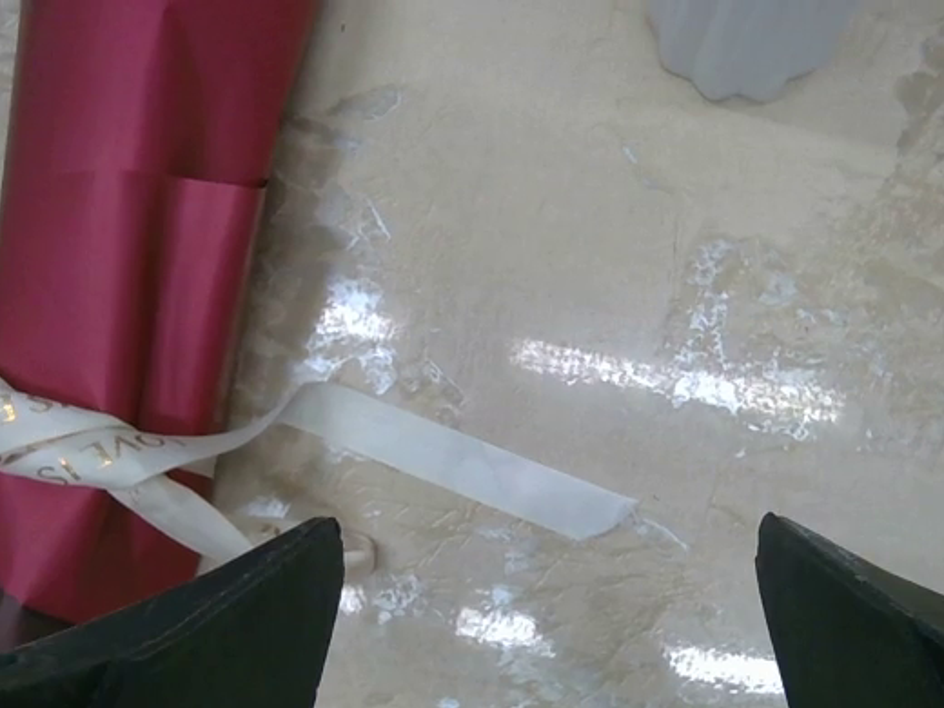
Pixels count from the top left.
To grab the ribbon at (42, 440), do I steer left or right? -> left
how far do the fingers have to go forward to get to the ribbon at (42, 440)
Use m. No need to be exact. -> 0.07 m
